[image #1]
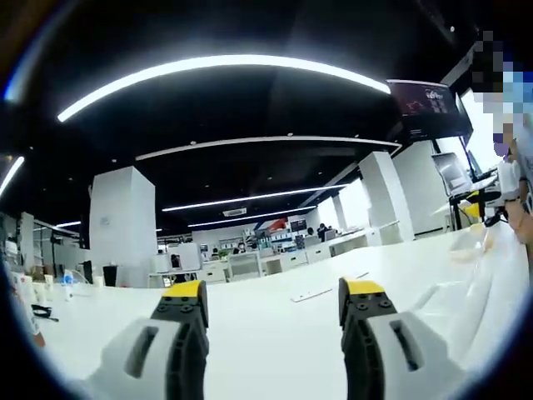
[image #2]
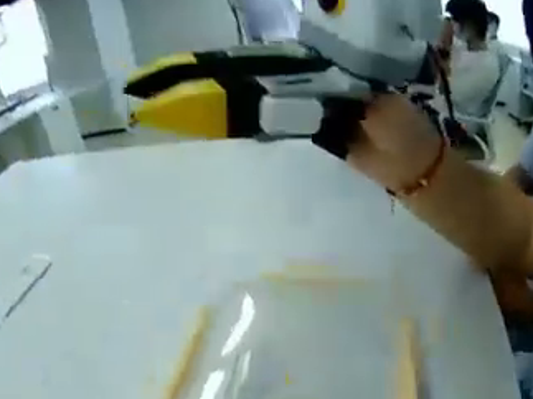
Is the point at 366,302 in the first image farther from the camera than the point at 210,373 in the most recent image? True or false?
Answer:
False.
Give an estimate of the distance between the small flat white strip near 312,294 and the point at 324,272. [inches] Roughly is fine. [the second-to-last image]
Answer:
About 11 in.
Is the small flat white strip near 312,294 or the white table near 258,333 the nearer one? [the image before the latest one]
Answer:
The white table.
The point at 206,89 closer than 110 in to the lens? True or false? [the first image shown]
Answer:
True.
